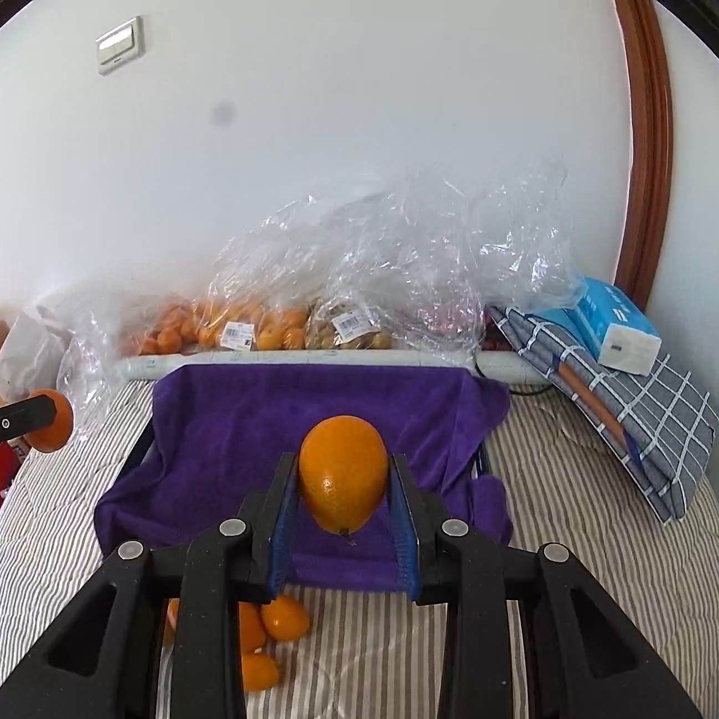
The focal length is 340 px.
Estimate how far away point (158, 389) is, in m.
0.357
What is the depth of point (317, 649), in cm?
18.2
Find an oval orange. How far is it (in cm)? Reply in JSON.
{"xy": [344, 475], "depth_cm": 10.7}
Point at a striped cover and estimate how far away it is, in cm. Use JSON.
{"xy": [585, 498], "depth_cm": 23.9}
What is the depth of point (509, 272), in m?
0.311
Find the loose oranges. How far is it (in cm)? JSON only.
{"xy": [276, 625], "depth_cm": 17.8}
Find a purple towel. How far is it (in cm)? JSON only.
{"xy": [281, 420], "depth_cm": 34.7}
